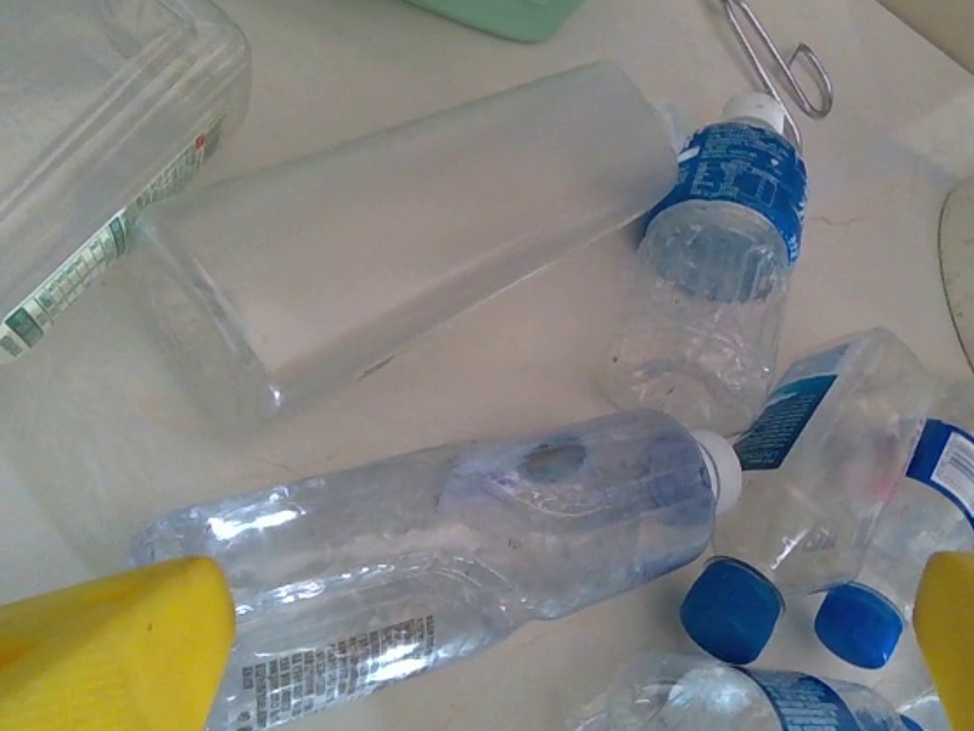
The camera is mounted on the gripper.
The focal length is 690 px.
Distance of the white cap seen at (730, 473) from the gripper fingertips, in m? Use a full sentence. From the fingertips, the distance to the white cap seen at (730, 473) comes to 0.158m.
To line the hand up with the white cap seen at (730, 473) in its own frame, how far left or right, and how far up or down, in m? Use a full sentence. The in-plane displacement from the gripper axis to the white cap seen at (730, 473) amounts to 0.057m right and 0.076m down.
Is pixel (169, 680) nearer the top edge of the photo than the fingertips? No.
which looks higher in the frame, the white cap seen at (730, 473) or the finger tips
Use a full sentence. In the frame, the white cap seen at (730, 473) appears higher than the finger tips.
